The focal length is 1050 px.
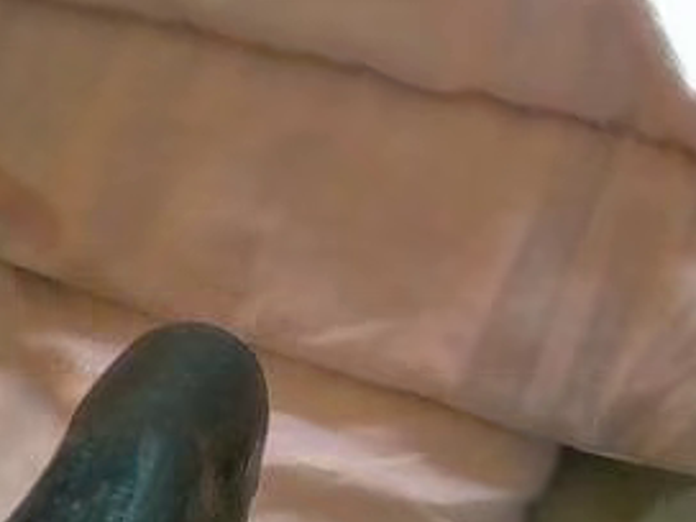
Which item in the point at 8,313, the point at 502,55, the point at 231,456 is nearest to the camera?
the point at 231,456

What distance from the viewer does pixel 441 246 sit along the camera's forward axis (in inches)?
7.44

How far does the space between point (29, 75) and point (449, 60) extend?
0.082 m

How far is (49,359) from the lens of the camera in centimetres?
20.8

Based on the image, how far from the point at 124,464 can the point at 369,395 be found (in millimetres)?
125

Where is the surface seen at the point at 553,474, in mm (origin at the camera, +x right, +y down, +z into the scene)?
(41, 43, 200)

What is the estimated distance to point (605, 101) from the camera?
17.9 cm

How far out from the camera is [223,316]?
0.200 m

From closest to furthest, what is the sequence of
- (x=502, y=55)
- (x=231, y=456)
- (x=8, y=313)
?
(x=231, y=456) < (x=502, y=55) < (x=8, y=313)

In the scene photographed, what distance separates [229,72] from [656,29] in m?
0.078

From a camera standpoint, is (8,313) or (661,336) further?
(8,313)

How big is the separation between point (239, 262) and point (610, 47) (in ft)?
0.259

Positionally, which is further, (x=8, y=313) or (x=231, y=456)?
(x=8, y=313)

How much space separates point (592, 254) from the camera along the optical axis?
7.23 inches

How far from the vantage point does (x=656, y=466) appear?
0.194 meters

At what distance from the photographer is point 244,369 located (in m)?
0.099

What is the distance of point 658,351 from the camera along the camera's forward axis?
182 mm

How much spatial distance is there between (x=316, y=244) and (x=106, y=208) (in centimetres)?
4.3

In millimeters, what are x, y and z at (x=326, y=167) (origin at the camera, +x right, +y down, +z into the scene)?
(-4, -17, 193)

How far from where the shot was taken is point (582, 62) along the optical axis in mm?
178

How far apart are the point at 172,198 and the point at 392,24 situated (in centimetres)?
5.4

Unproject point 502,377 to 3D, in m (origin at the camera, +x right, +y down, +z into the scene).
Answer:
(0.028, 0.022, 0.188)
